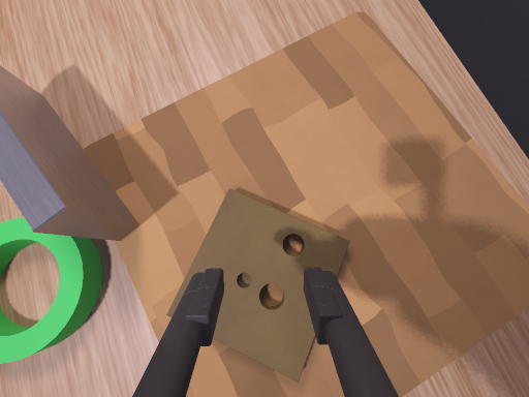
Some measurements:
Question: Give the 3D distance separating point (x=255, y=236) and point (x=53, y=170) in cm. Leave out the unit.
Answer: 15.4

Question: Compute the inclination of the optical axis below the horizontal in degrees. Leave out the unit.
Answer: 77

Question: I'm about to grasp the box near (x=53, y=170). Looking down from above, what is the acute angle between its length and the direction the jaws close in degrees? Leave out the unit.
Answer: 50

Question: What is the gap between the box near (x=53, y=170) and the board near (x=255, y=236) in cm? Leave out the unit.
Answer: 6.6

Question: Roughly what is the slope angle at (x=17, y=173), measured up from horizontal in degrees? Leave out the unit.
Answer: 0

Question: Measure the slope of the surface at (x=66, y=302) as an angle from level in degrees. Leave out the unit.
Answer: 0

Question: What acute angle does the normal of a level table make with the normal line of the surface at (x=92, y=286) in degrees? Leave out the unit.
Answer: 90

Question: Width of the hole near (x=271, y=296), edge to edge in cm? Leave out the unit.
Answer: 2.1

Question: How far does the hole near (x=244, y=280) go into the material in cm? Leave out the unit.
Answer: 0.8

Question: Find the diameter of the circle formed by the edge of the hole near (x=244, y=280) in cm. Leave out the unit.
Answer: 1.3

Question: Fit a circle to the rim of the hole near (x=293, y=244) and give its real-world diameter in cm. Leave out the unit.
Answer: 1.9

